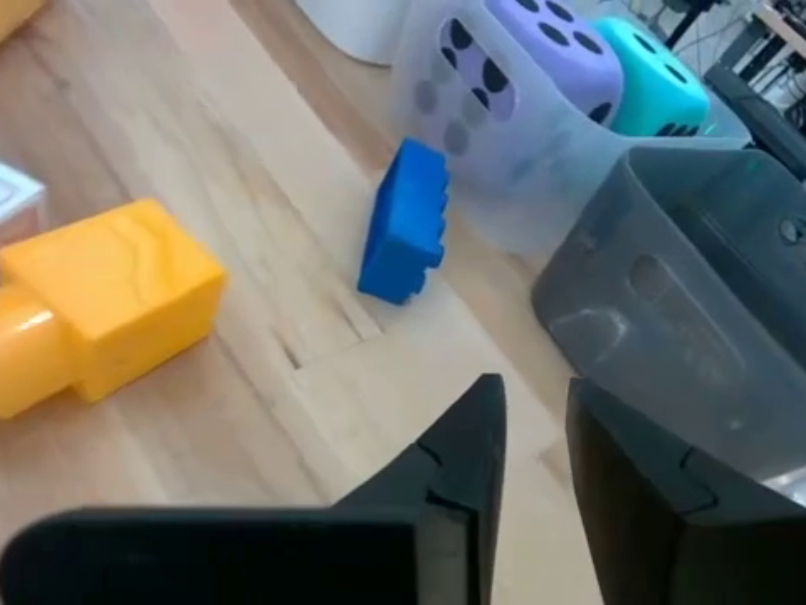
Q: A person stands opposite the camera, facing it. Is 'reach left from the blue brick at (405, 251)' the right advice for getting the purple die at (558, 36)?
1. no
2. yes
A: 2
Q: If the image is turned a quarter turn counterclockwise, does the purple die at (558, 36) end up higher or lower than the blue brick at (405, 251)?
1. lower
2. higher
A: 2
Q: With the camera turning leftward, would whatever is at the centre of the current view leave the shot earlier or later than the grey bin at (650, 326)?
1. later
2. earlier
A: 1
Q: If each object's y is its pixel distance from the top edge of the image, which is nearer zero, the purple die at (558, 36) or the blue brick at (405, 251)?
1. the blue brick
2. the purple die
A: 2
